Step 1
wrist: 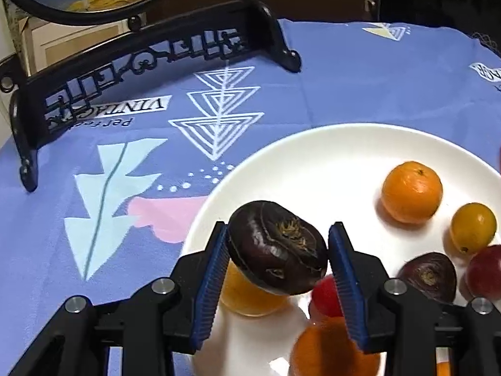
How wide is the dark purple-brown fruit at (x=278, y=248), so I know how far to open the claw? around 4.2cm
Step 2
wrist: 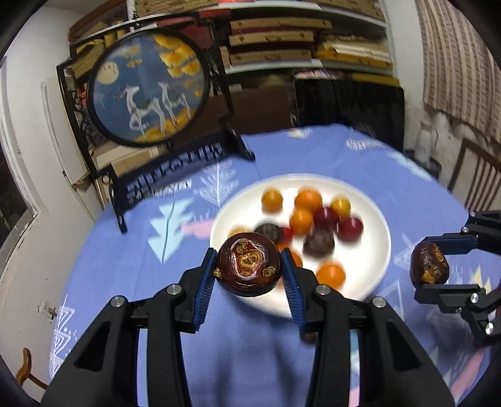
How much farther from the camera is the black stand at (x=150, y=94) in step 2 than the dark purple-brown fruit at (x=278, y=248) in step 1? 24.3cm
